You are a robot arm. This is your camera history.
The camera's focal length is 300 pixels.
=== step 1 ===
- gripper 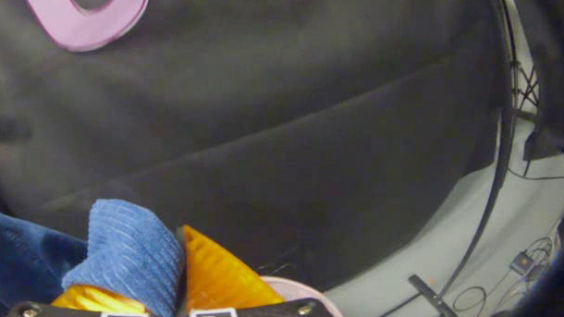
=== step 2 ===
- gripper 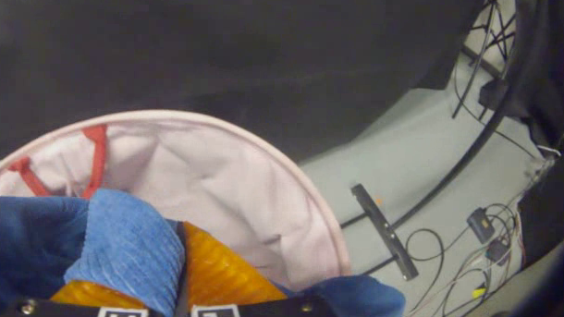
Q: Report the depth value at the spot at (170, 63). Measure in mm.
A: 438
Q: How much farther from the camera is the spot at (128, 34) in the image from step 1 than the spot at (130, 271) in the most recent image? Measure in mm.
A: 347
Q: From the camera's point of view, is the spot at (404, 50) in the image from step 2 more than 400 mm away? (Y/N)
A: Y
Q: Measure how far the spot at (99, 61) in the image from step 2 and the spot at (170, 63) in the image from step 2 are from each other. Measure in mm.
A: 121
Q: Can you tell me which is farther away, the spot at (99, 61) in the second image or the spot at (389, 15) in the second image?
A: spot at (389, 15) in the second image
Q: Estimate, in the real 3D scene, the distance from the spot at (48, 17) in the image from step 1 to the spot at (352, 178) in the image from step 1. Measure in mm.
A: 776
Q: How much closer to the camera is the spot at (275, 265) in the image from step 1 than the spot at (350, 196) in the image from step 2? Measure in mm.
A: 205
